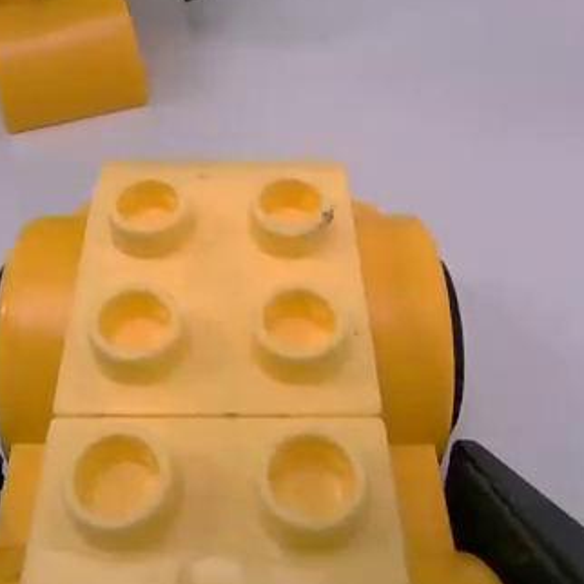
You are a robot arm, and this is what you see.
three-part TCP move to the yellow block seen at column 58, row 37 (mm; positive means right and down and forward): -35, -43, 84
